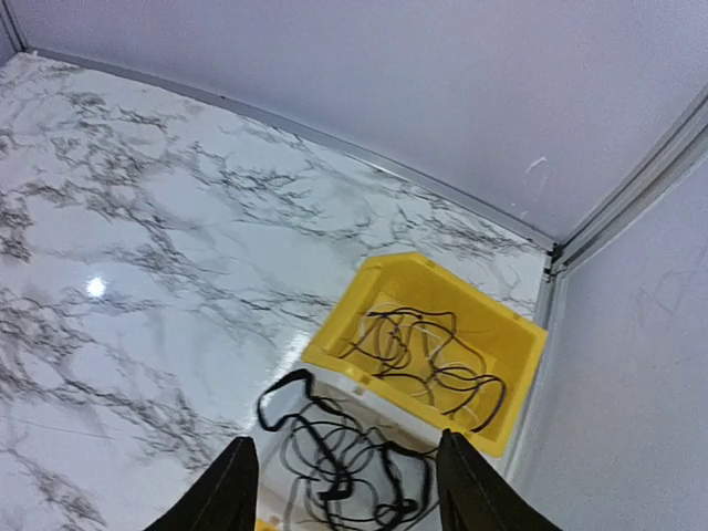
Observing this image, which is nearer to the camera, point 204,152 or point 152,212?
point 152,212

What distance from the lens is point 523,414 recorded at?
14.79 inches

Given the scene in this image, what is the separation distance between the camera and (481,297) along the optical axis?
0.310 metres

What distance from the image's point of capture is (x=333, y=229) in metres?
0.413

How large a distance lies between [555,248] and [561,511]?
0.337 metres

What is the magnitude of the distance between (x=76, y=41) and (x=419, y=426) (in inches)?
32.29

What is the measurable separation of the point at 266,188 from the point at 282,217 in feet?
0.148

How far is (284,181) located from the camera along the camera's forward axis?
0.437m

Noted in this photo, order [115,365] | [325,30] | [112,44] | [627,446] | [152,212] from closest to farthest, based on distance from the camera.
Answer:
[627,446] → [115,365] → [325,30] → [152,212] → [112,44]

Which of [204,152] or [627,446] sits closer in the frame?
[627,446]

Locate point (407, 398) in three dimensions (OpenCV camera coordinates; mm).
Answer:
(45, 98, 262)

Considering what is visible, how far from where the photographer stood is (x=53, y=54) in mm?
547

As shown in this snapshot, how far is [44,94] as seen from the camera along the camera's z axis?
1.593 feet

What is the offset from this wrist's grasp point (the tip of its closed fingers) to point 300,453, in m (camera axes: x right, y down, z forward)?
(-0.040, 0.112, 0.206)

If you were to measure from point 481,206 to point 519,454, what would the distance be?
0.988 feet

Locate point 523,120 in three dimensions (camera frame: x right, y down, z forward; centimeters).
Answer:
(18.8, -15.0, 35.2)

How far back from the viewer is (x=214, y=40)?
1.403 ft

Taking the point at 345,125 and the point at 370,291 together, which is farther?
the point at 345,125

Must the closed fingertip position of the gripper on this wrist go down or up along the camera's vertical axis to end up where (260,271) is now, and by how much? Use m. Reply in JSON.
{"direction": "up", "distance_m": 0.043}

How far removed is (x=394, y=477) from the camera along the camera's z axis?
0.966 ft

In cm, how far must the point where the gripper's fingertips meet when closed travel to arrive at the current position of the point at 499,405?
22.6

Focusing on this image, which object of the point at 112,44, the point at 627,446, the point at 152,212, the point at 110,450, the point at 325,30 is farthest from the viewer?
the point at 112,44

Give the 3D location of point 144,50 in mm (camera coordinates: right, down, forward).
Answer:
(-318, -336, 483)

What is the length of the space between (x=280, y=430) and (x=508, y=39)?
41.0 centimetres

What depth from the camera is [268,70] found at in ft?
1.445

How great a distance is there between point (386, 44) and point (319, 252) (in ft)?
0.761

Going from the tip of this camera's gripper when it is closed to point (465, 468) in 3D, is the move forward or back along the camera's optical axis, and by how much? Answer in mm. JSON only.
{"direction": "back", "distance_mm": 18}
